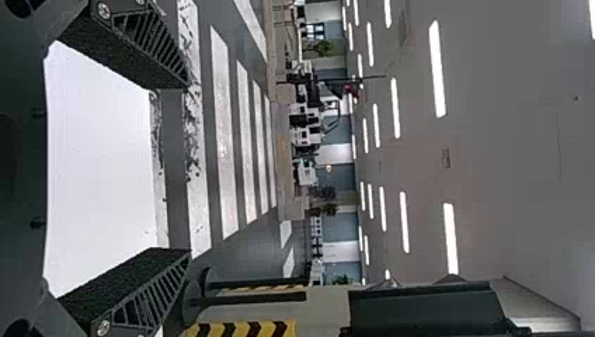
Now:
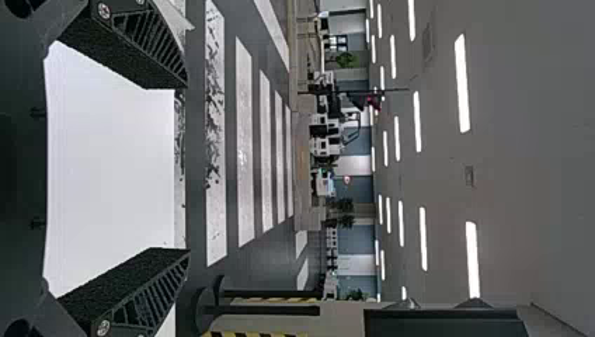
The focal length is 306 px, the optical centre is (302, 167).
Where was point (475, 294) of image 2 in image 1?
[453, 271]
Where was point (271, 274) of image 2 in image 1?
[257, 264]
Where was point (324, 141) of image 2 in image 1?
[305, 130]
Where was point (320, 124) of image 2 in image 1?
[300, 113]
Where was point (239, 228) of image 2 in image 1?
[222, 220]
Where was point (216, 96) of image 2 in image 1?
[193, 87]
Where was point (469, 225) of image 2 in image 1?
[446, 206]
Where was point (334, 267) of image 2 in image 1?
[320, 255]
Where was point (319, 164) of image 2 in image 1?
[300, 154]
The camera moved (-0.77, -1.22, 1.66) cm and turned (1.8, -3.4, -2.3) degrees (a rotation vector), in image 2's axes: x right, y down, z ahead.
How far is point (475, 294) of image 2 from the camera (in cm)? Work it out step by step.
Same point in image 1: (453, 271)
Lens distortion: small
With the camera's turn undone = (453, 271) rotated by (-1.8, 3.4, 2.3) degrees = (474, 292)
Shift in y = 292 - 294 = -2 px, too small to triangulate
Depth by eye ~ 375.9 cm
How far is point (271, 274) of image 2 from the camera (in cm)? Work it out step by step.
Same point in image 1: (257, 264)
Lens distortion: small
With the camera's turn undone = (257, 264) rotated by (-1.8, 3.4, 2.3) degrees = (271, 272)
Shift in y = 272 - 274 = -2 px, too small to triangulate
Depth by eye ~ 445.2 cm
